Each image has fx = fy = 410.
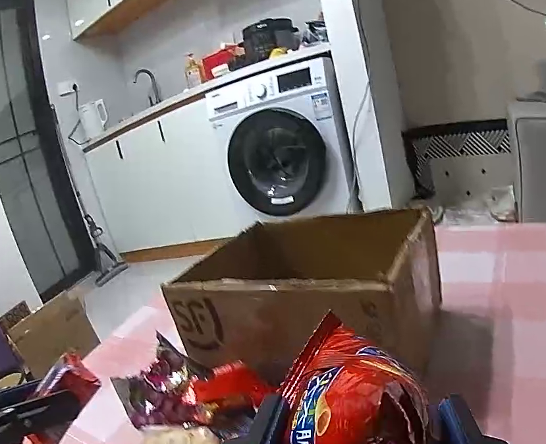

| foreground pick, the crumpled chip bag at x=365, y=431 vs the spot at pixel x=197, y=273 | the crumpled chip bag at x=365, y=431 |
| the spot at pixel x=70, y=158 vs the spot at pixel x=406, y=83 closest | the spot at pixel x=406, y=83 |
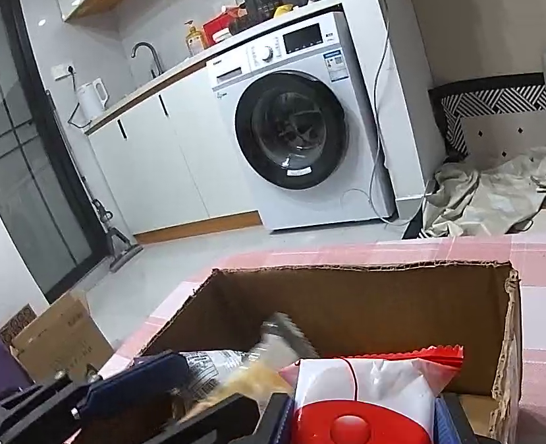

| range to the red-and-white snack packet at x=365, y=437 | 9cm |
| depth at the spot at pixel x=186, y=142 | 253cm |
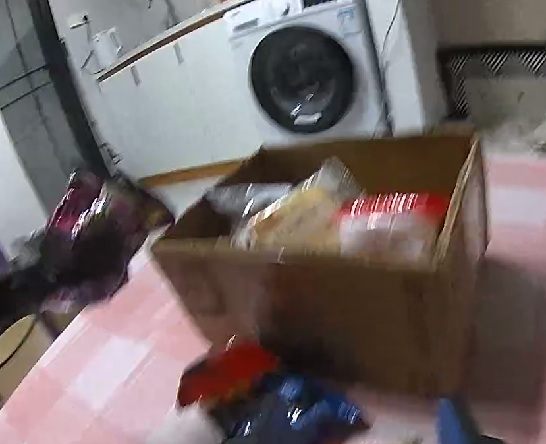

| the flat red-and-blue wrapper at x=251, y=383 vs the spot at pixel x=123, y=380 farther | the spot at pixel x=123, y=380 |
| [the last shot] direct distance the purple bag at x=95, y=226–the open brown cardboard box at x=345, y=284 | 15cm |
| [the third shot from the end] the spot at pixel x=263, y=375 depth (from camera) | 33cm |
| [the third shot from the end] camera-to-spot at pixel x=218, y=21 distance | 289cm |
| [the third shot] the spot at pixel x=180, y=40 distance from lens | 242cm |
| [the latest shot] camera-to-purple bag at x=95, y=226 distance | 23cm |
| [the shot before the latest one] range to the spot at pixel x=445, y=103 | 206cm |
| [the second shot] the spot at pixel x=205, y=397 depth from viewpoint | 20cm |
